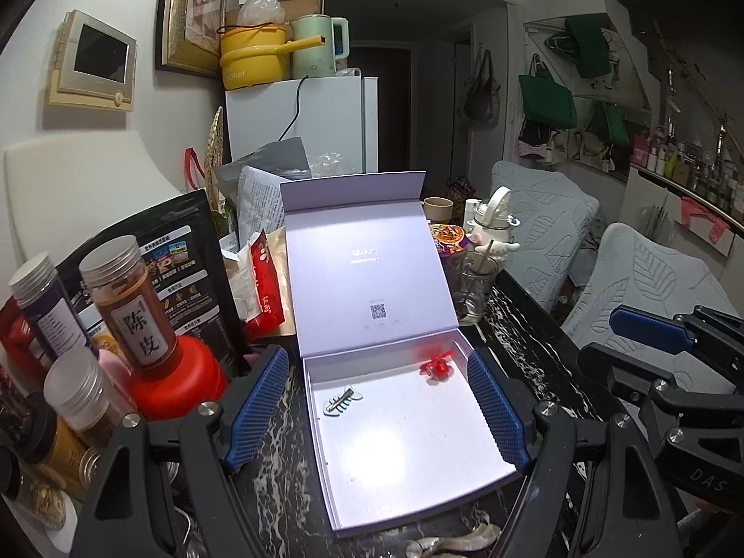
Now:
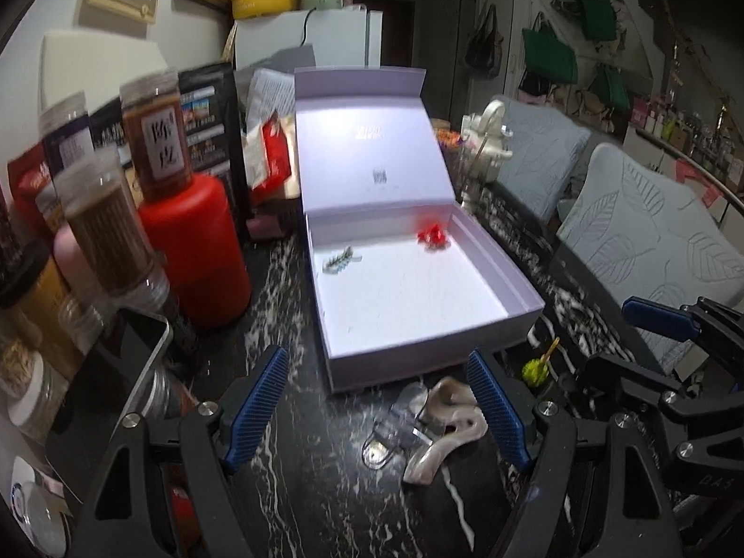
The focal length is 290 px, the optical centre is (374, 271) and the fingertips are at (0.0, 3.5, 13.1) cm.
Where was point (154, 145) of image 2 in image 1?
[132, 337]
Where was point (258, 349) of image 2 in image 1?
[268, 495]
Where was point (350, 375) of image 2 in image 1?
[352, 531]
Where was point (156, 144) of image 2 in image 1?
[134, 336]
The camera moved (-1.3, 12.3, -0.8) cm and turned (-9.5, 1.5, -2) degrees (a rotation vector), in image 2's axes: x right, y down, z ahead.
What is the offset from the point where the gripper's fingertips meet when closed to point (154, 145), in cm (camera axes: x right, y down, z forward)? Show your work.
Match in image 1: (132, 337)
Lens distortion: too large to triangulate
Depth by eye ~ 17.4 cm
Right of the camera ~ -18.5 cm
Down from the camera ~ -10.6 cm
Offset = (right, down, depth) - fingertips = (-18.5, -10.6, 17.4) - (0.0, 3.5, 13.1) = (-18.5, -14.1, 4.3) cm
If I closed now, would that point be between the fingertips? no
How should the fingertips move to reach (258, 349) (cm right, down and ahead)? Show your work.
Match in image 1: (268, 495)
Lens distortion: too large to triangulate
Depth by eye ~ 27.9 cm
Right of the camera ~ -12.1 cm
Down from the camera ~ 8.2 cm
Offset = (right, down, depth) - fingertips = (-12.1, 8.2, 27.9) - (0.0, 3.5, 13.1) = (-12.1, 4.7, 14.8) cm
If I closed now, would that point be between the fingertips? no
